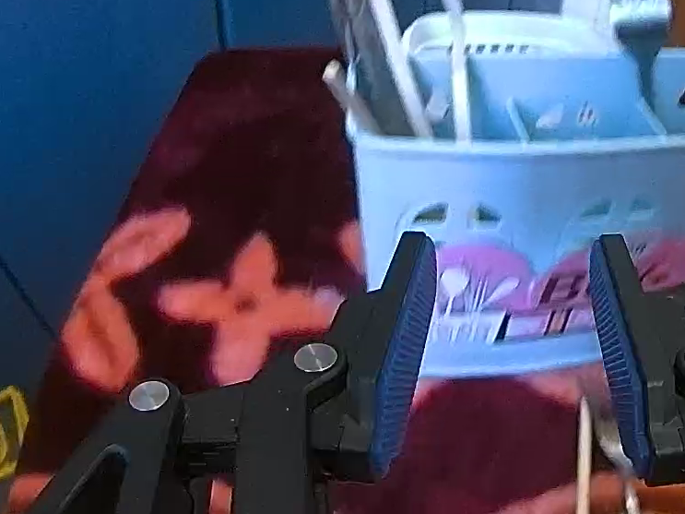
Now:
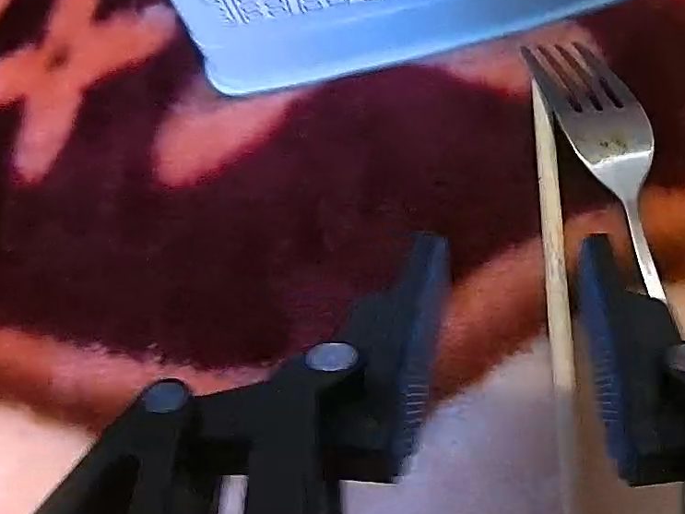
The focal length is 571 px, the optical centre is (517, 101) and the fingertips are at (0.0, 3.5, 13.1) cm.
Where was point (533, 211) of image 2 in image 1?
[573, 468]
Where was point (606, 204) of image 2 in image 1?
[616, 473]
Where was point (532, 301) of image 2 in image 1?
out of view
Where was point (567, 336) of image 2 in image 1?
out of view
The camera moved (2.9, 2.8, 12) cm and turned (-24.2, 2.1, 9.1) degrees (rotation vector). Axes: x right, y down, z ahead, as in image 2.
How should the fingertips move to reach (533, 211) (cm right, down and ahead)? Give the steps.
In image 1: (573, 468)
Lens distortion: too large to triangulate
Estimated depth ≈ 13.6 cm
Right of the camera = (x - centre x) * depth / focal length = (533 - 517) * 13.6 / 571 = 0.4 cm
Down from the camera = (y - centre y) * depth / focal length = (211 - 101) * 13.6 / 571 = 2.6 cm
Offset = (right, down, depth) - fingertips = (0.4, 2.6, 13.6) - (0.0, 3.5, 13.1) = (0.4, -0.9, 0.5) cm
Between the fingers? maybe
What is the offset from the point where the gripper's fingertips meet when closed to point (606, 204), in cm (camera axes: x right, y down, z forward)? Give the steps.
In image 1: (616, 473)
Lens distortion: too large to triangulate
Estimated depth ≈ 13.7 cm
Right of the camera = (x - centre x) * depth / focal length = (606 - 517) * 13.7 / 571 = 2.1 cm
Down from the camera = (y - centre y) * depth / focal length = (204 - 101) * 13.7 / 571 = 2.5 cm
Offset = (right, down, depth) - fingertips = (2.1, 2.5, 13.7) - (0.0, 3.5, 13.1) = (2.1, -1.0, 0.6) cm
Between the fingers? maybe
